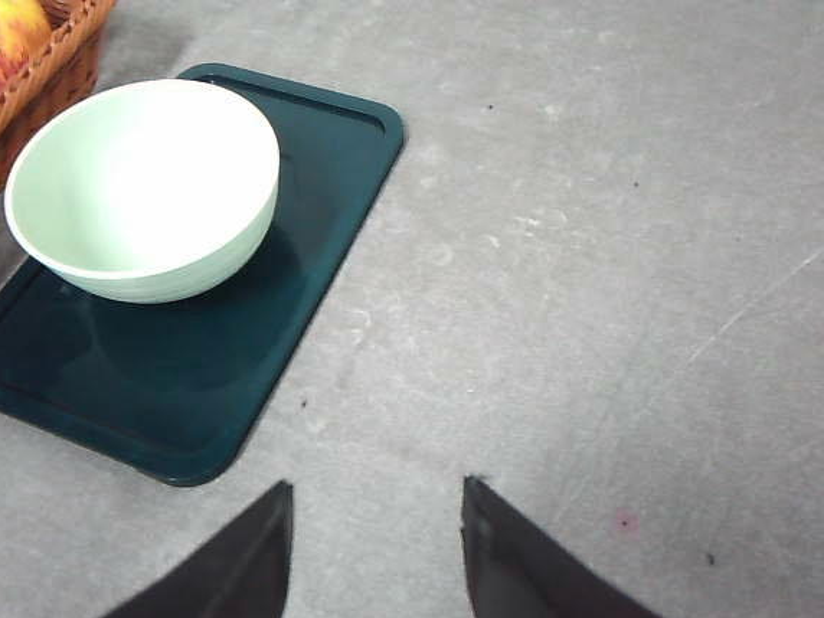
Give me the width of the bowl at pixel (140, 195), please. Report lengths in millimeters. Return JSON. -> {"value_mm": 124}
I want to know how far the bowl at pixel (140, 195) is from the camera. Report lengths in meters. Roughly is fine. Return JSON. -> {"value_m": 0.36}
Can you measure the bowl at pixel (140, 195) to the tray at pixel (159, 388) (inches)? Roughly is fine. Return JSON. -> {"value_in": 4}
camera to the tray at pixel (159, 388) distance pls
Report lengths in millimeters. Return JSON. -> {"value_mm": 329}
